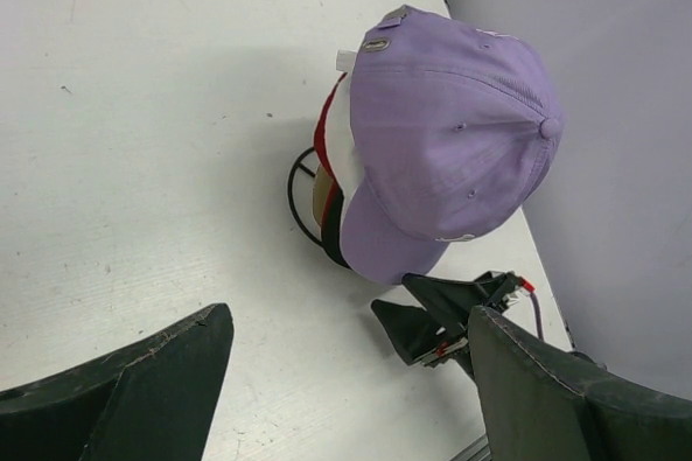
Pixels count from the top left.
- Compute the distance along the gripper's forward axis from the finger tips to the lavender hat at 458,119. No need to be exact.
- approximately 196 millimeters
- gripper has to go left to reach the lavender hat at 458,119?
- nope
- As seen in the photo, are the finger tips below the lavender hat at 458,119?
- yep
